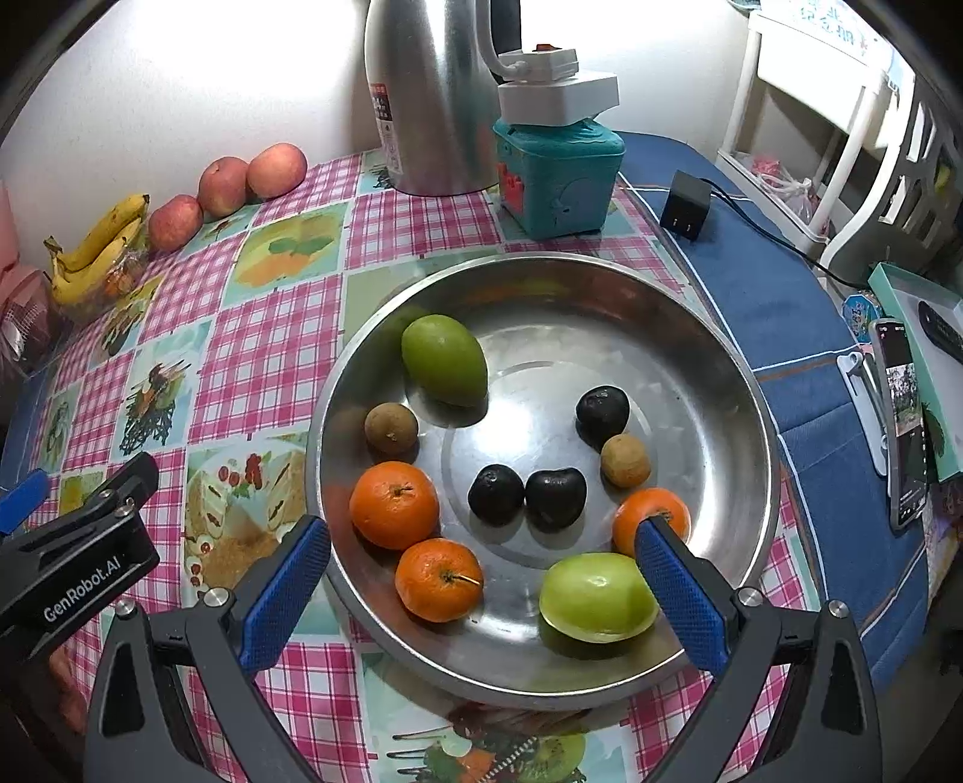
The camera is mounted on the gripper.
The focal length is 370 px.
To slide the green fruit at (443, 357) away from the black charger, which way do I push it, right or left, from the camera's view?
left
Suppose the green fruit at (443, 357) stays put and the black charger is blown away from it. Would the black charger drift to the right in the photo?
yes
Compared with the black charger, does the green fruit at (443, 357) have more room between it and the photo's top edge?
yes
